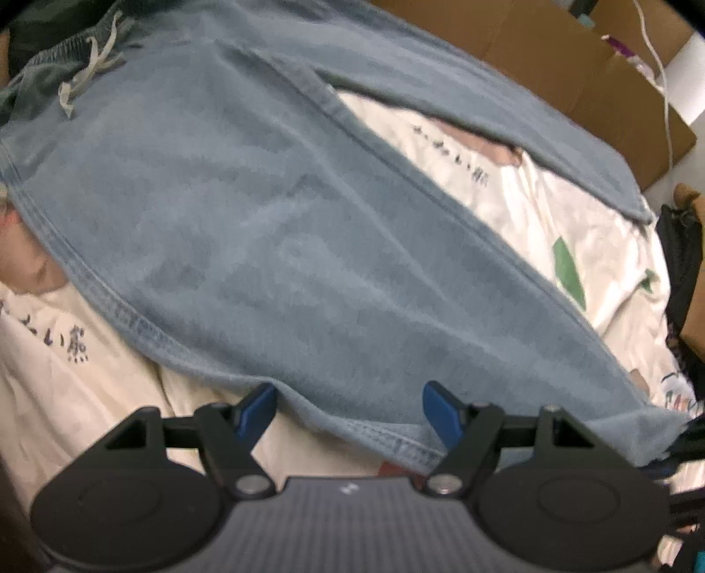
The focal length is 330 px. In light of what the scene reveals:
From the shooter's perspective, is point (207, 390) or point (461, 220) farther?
point (461, 220)

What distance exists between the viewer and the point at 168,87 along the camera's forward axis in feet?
0.785

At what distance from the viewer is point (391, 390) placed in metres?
0.190

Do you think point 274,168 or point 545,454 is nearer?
point 545,454

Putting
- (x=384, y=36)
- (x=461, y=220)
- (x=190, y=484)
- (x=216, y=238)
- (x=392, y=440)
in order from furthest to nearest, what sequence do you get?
(x=384, y=36)
(x=461, y=220)
(x=216, y=238)
(x=392, y=440)
(x=190, y=484)

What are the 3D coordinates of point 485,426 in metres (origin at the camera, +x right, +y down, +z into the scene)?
(0.039, 0.036, 0.086)

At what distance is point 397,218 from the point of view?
241 mm

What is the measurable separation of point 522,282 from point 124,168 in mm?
338

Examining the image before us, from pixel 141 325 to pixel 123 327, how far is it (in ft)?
0.042

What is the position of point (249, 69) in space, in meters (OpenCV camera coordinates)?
(-0.103, -0.231, 0.247)

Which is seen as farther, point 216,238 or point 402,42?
point 402,42

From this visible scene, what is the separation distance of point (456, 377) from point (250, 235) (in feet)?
0.537

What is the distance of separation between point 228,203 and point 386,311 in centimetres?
13.3

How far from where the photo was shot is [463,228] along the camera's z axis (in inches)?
9.61

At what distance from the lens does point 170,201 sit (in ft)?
0.658

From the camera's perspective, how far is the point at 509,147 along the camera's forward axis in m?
0.372

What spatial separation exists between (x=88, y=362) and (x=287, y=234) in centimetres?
16.7

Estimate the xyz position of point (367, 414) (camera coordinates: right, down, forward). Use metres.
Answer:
(0.008, 0.064, 0.183)

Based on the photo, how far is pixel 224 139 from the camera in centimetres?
23.1

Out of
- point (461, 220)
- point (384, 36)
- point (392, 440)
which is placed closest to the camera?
point (392, 440)

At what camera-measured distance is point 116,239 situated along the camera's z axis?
181 millimetres

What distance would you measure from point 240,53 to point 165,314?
269 mm

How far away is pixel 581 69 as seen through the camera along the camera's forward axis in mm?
366
